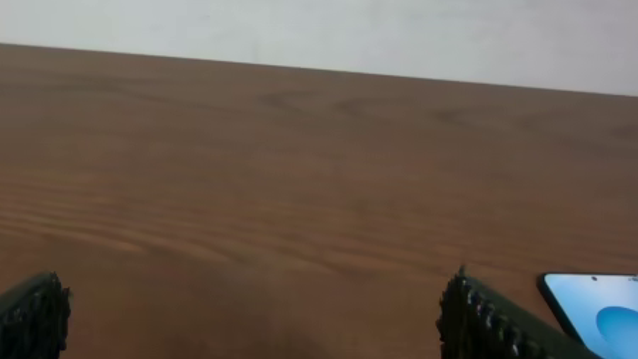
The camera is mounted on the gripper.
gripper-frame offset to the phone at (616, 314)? right 0.224 metres / down 0.155 metres / forward 0.137 metres
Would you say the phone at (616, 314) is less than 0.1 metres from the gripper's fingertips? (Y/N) N
